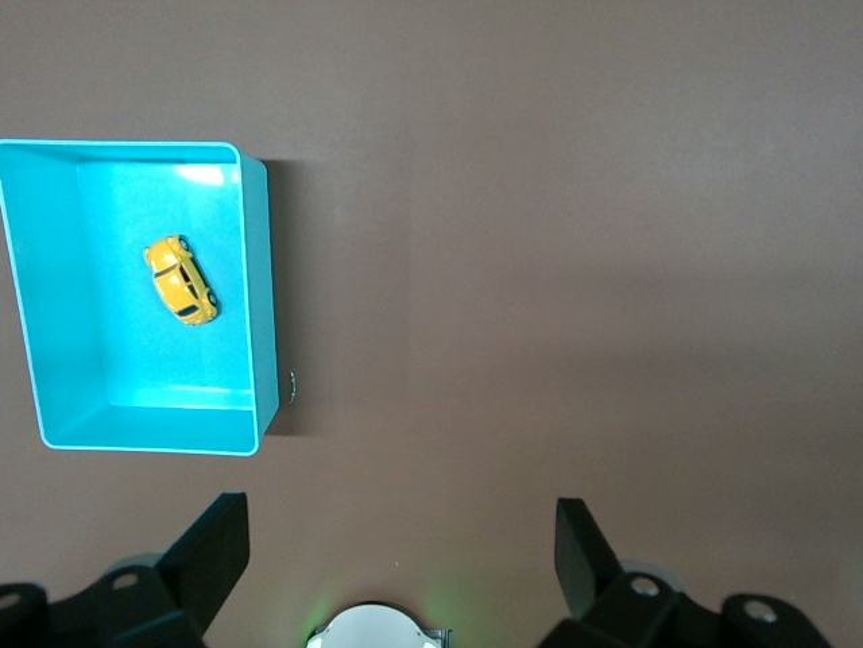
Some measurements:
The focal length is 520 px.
[request] The bin located at (258, 311) sideways from the fingers: how far? Give it in centimetres. Format: JSON Count right as positive.
[reply] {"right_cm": -18.1}
[request] What's the approach distance from the fingertips to the bin located at (258, 311)? Give it in centimetres. Format: JSON
[reply] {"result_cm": 40.2}
